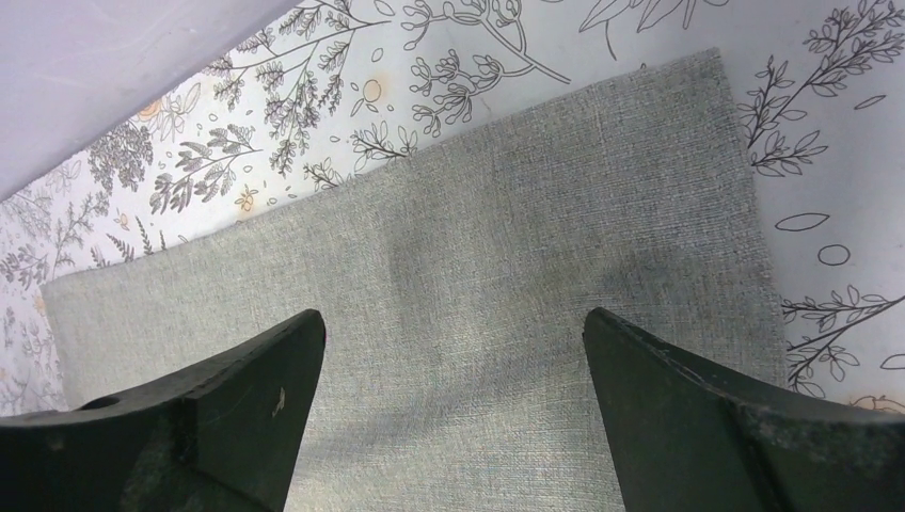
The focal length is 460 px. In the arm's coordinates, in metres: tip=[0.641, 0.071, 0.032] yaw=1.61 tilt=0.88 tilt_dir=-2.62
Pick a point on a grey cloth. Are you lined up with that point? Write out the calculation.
Grey cloth: pixel (576, 210)
Spot straight below the gripper: (489, 303)
Gap right in the image ≈ 0.031 m
Gap up in the image ≈ 0.034 m
Image right, in the arm's axes = (cos(yaw), sin(yaw)) = (cos(1.61), sin(1.61)) = (-0.039, 0.999)
Image up, in the arm's axes = (-sin(yaw), cos(yaw)) = (-0.999, -0.039)
Move = gap right · image right + gap up · image up = 0.031 · (-0.039, 0.999) + 0.034 · (-0.999, -0.039) = (-0.035, 0.030) m
New position = tip + move = (0.641, 0.071) + (-0.035, 0.030) = (0.606, 0.101) m
Length of the move = √((-0.035)² + 0.030²) = 0.046 m
Lined up (within 0.02 m)? 0.046 ≥ 0.02, so no
